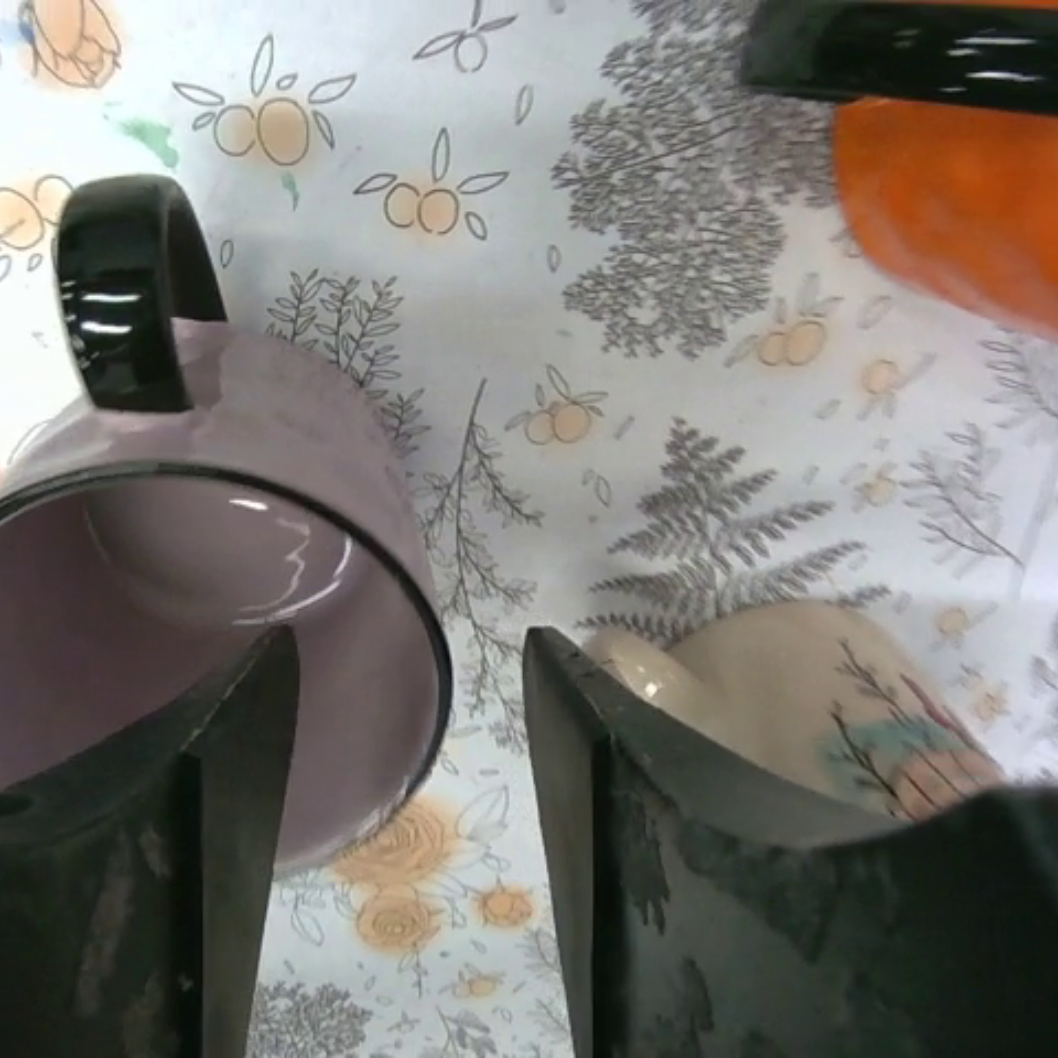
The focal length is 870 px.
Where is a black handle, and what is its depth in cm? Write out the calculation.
Position in the image: (133, 265)
Endpoints: (119, 176), (161, 410)
Size in pixels = sqrt((161 - 119)^2 + (410 - 176)^2) = 238 px
Actual size: about 3.5 cm
Distance = focal length * actual size / size in pixels = 870 * 3.5 / 238 = 12.8 cm
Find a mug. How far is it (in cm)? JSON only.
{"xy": [137, 508], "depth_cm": 20.9}
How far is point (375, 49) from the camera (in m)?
0.174
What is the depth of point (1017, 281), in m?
0.152
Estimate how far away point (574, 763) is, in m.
0.103
